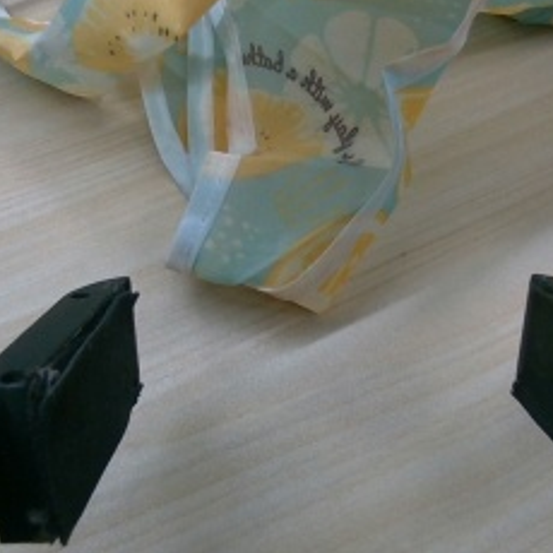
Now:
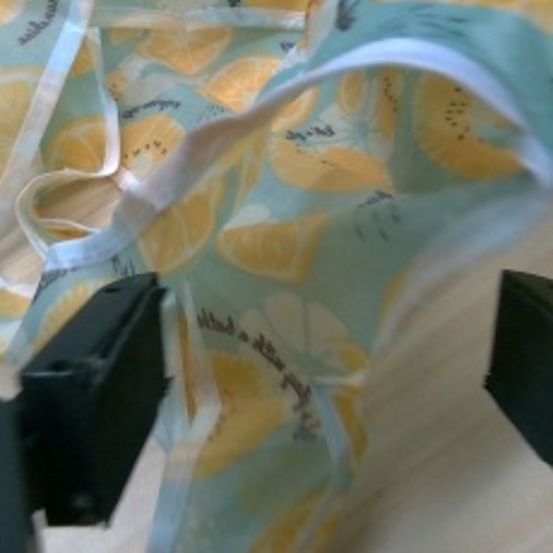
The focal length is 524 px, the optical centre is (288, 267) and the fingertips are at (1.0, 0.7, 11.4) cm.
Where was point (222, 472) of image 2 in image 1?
[263, 178]
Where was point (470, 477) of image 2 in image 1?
[493, 249]
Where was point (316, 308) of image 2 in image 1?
[387, 25]
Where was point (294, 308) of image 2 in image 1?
[360, 29]
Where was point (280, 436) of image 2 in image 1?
[323, 161]
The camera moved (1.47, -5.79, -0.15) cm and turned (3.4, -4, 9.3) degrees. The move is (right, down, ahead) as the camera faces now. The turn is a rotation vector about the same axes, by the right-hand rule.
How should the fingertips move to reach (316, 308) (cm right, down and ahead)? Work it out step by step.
Match in image 1: (387, 25)
Lens distortion: small
Corrected for the turn = (387, 25) rotated by (-3.4, 4, -9.3) degrees = (384, 43)
Shift in y = 43 − 308 = -265 px
Pixels from centre = 43 − 267 = -224 px
Depth = (focal length × move down − pixels from centre × move ahead) / shift = (524 × (-5.79) − (-224) × (-0.15)) / (-265) = (-3033.96 − 33.6) / (-265) = -3067.56 / (-265) = 11.6 cm
Right of the camera = (x − centre x) × depth / focal length = (316 − 288) × 11.6 / 524 = 0.6 cm
Down from the camera = (y − centre y) × depth / focal length = (308 − 267) × 11.6 / 524 = 0.9 cm
From the fingertips = (right, down, depth) − fingertips = (0.6, 0.9, 11.6) − (1.0, 0.7, 11.4) = (-0.4, 0.2, 0.2) cm
Between the fingers? yes
